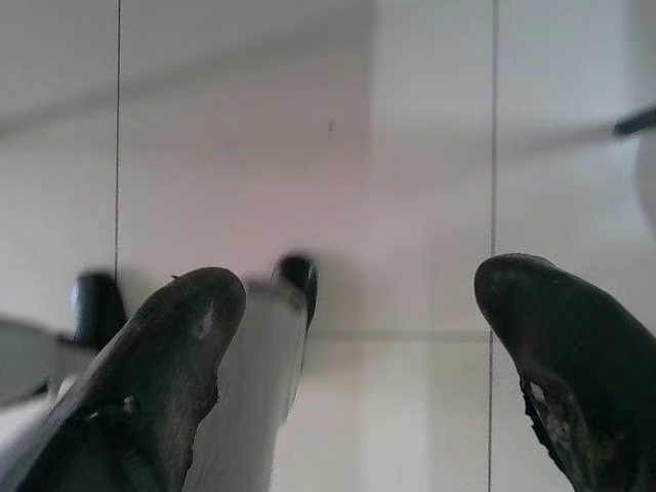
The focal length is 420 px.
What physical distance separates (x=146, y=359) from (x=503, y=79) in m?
0.68

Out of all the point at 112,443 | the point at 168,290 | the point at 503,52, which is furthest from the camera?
the point at 503,52

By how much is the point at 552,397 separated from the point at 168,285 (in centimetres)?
7.4

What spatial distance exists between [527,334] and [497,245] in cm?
57.3

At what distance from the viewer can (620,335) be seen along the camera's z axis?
0.07 meters

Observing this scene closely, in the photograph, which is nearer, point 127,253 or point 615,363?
point 615,363

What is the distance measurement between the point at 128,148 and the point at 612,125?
75.1 centimetres

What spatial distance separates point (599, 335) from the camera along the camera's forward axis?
66 millimetres

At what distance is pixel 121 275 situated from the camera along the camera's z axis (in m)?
0.64

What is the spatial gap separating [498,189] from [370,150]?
0.656 feet

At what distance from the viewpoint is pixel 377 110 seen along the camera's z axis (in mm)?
633

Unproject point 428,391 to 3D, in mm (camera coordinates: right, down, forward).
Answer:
(155, 231, 637)

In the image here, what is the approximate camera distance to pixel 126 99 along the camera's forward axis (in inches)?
26.78

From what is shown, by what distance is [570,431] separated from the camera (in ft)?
0.22

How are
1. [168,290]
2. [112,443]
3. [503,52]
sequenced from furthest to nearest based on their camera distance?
1. [503,52]
2. [168,290]
3. [112,443]

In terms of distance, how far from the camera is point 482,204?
0.62 meters

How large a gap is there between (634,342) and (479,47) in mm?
663

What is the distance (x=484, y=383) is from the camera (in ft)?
2.08

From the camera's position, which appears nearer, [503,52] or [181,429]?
[181,429]

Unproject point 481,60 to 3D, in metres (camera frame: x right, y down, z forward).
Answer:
(0.230, -0.270, 0.623)

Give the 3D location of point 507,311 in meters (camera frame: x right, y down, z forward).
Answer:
(0.038, 0.015, 0.087)

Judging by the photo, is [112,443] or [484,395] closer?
[112,443]

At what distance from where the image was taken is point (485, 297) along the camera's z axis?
0.321 feet
